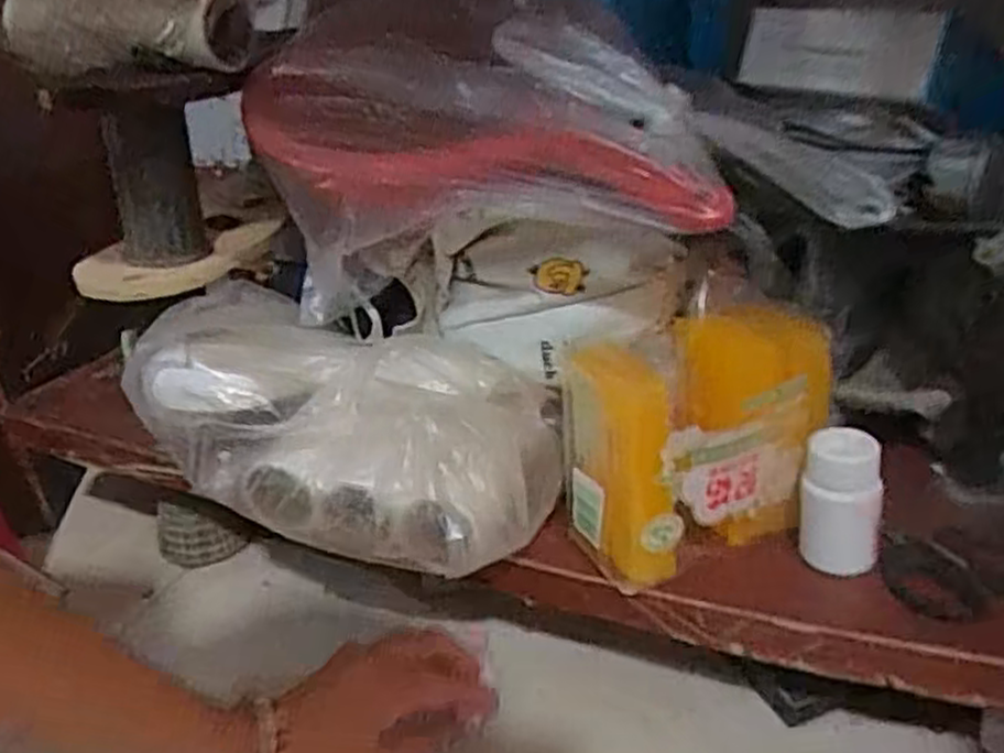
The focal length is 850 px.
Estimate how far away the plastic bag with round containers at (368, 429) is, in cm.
48.1
